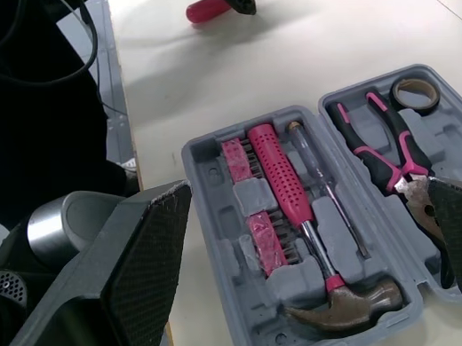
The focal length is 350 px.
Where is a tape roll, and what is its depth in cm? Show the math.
Position in the image: (414, 86)
Endpoints: (391, 90), (438, 101)
Span in pixels = sqrt((438 - 391)**2 + (101 - 90)**2) = 48 px
True span ~ 4.3 cm
Depth = focal length * true span / span in pixels = 350 * 4.3 / 48 = 31.4 cm
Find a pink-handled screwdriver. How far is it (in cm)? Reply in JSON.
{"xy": [203, 11], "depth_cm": 42.9}
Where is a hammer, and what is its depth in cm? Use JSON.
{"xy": [351, 310], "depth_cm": 21.6}
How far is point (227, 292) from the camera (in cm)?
23.2
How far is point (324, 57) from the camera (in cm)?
38.1
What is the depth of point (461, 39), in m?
0.379
